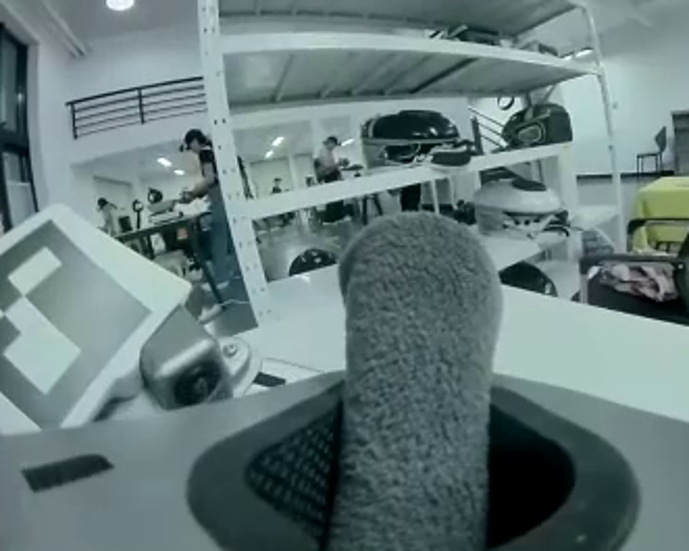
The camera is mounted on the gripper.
camera depth of the cloth at x=411, y=408 (feet): 0.2
range to the point at x=438, y=354 (feet): 0.2
the point at x=315, y=92 depth estimate (feet): 4.1
the point at x=623, y=13 compared to the point at x=452, y=21, nearer: point at x=452, y=21
the point at x=386, y=325-the point at x=506, y=13 closer to camera: point at x=386, y=325
range the point at x=438, y=354 to the point at x=315, y=92 (feet): 4.7
the point at x=608, y=53 z-depth (feet): 10.2
